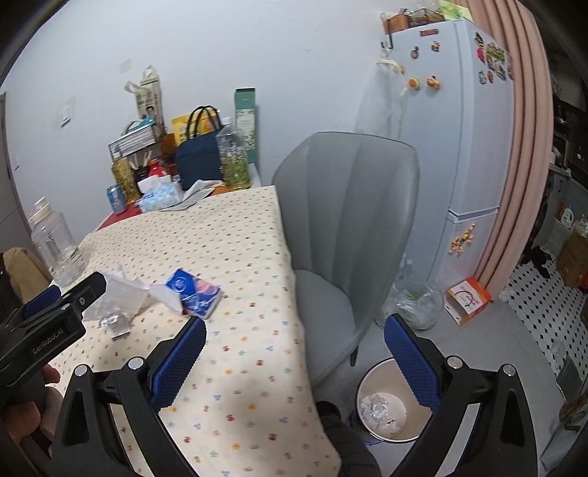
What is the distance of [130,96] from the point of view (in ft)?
2.13

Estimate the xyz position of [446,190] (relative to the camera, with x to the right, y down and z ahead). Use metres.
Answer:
(0.646, -0.261, 0.772)

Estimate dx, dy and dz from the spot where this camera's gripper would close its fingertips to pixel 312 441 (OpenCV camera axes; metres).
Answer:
(0.017, 0.145, 0.030)

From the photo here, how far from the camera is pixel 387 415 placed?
1.790ft

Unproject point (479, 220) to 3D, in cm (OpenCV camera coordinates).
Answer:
(89.9, -15.0, 81.2)

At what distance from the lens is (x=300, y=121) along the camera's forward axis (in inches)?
37.64

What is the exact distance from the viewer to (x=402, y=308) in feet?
3.02

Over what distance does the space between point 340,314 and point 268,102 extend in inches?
37.15

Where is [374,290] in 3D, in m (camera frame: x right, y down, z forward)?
(0.192, 0.093, 0.507)

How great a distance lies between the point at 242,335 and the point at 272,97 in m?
1.02

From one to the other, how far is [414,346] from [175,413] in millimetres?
243

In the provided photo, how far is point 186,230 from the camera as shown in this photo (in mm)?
484

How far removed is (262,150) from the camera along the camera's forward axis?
1010mm

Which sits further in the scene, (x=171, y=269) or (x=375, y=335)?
(x=375, y=335)

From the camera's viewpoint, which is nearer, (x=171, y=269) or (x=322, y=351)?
(x=171, y=269)

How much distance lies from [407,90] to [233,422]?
1238 millimetres

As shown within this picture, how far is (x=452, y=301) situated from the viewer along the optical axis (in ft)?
3.32

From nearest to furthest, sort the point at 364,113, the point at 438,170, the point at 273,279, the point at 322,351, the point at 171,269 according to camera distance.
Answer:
the point at 273,279 → the point at 171,269 → the point at 322,351 → the point at 438,170 → the point at 364,113

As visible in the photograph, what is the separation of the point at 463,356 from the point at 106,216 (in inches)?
81.44

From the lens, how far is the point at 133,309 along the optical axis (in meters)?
0.27

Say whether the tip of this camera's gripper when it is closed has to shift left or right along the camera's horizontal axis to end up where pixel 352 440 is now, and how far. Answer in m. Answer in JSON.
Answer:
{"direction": "right", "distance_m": 0.097}

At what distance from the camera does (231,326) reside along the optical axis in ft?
0.89

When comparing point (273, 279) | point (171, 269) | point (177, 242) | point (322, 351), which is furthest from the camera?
point (322, 351)

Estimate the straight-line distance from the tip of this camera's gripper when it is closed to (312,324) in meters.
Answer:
0.51

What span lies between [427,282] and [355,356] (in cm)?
47.3

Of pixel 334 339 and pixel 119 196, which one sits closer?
pixel 334 339

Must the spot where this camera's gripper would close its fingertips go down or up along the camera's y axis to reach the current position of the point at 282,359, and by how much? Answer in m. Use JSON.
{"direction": "down", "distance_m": 0.083}
